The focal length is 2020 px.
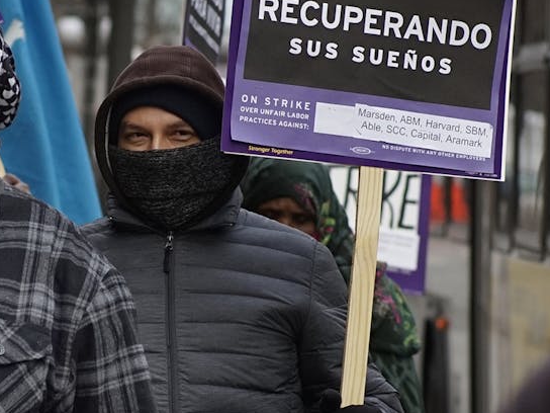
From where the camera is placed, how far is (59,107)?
6.94m

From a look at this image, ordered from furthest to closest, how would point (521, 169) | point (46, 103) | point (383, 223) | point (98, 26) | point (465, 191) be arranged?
point (98, 26)
point (465, 191)
point (521, 169)
point (383, 223)
point (46, 103)

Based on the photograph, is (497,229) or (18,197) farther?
(497,229)

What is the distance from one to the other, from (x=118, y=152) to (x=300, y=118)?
553 mm

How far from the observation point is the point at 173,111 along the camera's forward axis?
16.0 ft

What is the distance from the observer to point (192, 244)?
15.5 feet

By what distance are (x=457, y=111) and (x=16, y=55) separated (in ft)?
6.70

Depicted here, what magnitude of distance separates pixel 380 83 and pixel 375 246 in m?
0.51

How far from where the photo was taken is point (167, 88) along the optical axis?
4.92 meters

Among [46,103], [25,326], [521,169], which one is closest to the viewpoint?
[25,326]

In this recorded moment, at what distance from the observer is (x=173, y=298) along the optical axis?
4.62 metres

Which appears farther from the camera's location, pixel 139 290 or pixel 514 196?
pixel 514 196

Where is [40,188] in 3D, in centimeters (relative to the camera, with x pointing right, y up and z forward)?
(-77, 6, 669)

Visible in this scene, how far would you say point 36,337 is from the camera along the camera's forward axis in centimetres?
386

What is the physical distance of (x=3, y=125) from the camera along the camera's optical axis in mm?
4309

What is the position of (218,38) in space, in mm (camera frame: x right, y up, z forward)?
(-209, 624, 7530)

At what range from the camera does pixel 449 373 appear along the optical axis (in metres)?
11.1

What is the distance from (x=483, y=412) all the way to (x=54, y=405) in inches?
257

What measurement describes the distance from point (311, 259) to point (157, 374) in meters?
0.54

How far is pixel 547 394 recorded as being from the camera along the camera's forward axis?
194 centimetres

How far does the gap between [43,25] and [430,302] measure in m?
5.35

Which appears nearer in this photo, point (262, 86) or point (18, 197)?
point (18, 197)

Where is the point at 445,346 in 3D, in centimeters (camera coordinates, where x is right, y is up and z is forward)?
(90, -74, 1076)
